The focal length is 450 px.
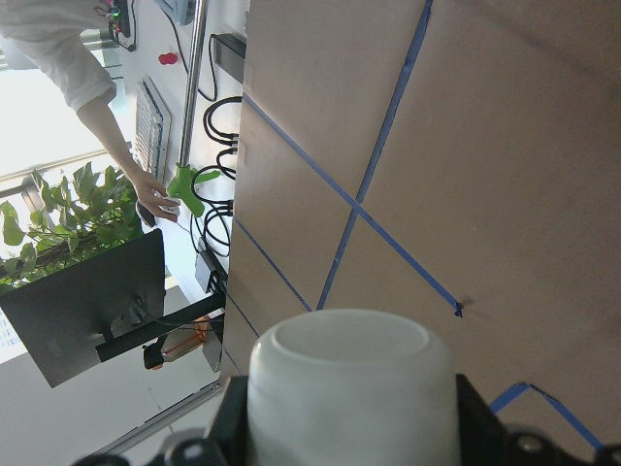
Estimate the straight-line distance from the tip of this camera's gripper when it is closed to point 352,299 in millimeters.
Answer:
423

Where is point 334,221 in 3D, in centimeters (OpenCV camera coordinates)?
(2.6, -1.4, 54.9)

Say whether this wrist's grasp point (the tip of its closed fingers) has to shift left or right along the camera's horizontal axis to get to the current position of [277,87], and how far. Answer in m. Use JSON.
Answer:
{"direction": "left", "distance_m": 0.053}

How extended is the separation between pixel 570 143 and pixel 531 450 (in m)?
0.26

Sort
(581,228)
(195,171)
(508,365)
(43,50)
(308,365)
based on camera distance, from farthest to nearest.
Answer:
(43,50) > (195,171) > (508,365) > (581,228) > (308,365)

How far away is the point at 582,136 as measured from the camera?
11.53 inches

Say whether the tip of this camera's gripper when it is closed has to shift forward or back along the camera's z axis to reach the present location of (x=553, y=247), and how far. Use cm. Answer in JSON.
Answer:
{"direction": "forward", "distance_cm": 17.7}

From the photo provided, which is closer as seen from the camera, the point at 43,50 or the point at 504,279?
the point at 504,279

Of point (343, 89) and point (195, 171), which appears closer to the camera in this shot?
point (343, 89)

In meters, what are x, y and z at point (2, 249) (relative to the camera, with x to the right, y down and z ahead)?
(-1.803, 0.093, 2.611)

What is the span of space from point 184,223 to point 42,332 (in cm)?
43.7

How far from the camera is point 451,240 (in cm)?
41.2

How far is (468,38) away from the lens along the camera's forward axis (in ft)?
1.08

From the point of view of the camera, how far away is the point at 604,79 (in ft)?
0.89

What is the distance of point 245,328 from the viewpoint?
0.95 m

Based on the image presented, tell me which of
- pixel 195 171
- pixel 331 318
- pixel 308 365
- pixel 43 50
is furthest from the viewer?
pixel 43 50

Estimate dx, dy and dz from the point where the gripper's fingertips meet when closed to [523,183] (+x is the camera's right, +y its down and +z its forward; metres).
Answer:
(0.146, -0.095, 0.177)

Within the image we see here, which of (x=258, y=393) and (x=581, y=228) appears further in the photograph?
(x=581, y=228)

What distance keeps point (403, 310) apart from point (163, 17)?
2.422ft

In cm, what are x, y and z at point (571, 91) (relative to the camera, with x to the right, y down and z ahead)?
(16.6, -9.1, 28.8)

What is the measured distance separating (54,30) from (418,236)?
1.08 metres

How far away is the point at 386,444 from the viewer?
0.12 m

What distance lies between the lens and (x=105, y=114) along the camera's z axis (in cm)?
108.6

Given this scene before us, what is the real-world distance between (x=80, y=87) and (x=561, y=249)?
1.11m

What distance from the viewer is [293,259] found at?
0.67 metres

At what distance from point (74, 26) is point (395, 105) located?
103.2 centimetres

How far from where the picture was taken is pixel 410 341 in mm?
140
